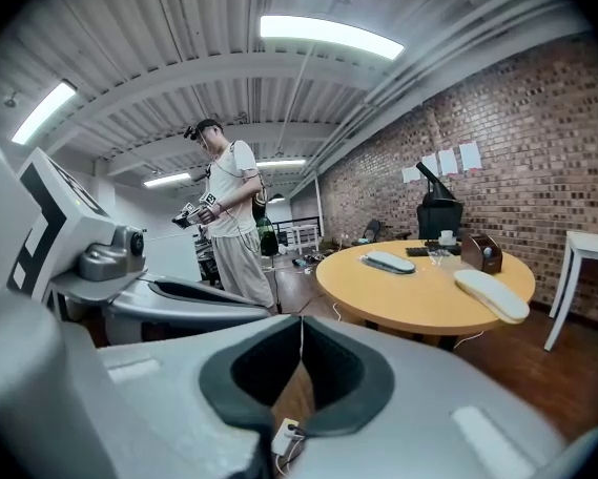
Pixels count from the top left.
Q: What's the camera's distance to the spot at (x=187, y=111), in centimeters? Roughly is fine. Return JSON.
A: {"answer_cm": 180}
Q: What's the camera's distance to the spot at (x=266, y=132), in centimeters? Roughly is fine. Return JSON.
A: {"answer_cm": 268}
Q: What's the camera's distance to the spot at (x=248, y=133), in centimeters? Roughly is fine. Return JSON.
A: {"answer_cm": 260}
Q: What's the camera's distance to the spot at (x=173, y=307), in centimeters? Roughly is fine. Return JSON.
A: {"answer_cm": 7}
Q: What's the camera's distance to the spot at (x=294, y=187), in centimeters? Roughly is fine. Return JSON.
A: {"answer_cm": 533}
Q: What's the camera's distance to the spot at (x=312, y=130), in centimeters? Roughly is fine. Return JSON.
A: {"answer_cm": 287}
